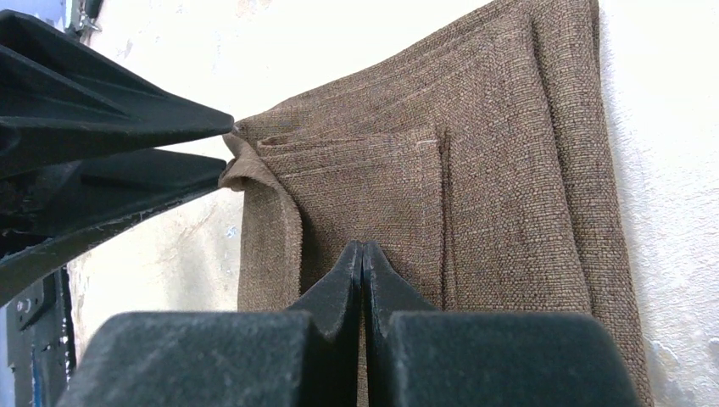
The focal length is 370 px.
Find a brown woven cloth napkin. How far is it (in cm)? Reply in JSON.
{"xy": [437, 156], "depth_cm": 13.6}
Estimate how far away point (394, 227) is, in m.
0.14
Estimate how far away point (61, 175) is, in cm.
14.0
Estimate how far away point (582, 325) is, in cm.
3.4
